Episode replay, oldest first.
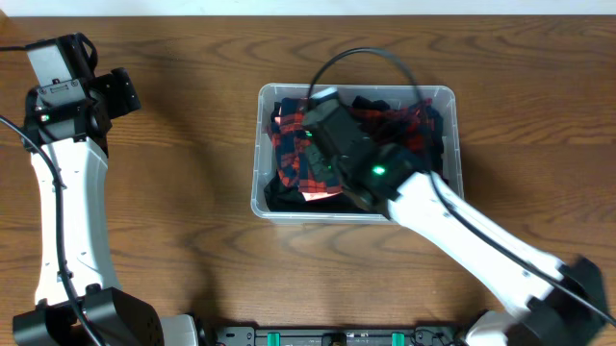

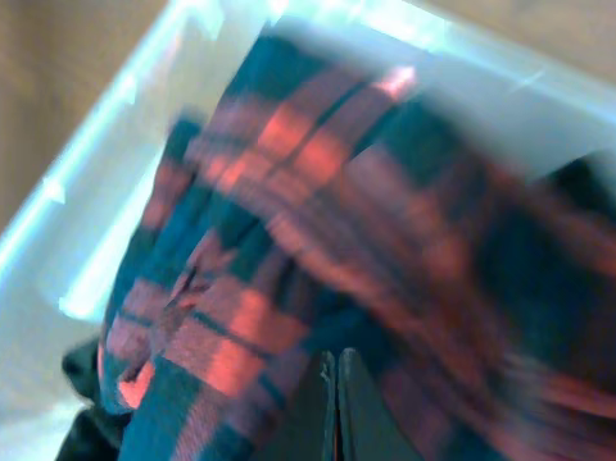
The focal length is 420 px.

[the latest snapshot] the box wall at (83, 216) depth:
17.7 cm
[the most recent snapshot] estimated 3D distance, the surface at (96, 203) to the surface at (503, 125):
18.7 cm
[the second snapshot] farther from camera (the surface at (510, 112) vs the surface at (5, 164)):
The surface at (5, 164)
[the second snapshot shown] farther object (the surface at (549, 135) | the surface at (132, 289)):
The surface at (549, 135)
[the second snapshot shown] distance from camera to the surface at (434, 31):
17.7 cm
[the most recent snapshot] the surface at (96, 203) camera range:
17.9 cm
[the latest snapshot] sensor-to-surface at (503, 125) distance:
19.4 cm
